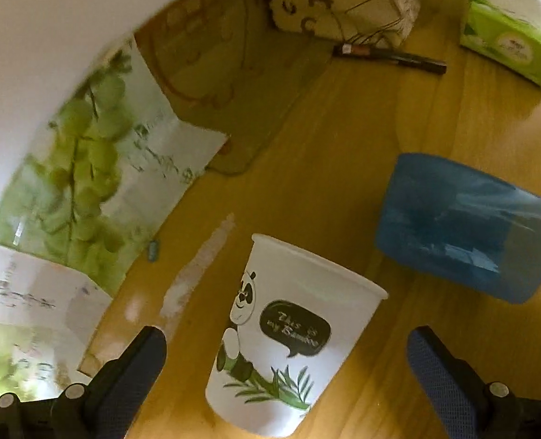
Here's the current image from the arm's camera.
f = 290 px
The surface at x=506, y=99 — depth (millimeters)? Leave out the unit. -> 204
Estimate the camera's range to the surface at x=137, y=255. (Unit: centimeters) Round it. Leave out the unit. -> 20
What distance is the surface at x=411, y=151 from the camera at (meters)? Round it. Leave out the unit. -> 0.20
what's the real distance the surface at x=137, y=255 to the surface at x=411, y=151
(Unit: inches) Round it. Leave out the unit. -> 9
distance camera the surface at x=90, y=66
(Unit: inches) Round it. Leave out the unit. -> 5
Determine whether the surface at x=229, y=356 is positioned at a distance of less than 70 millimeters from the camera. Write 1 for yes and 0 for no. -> 0
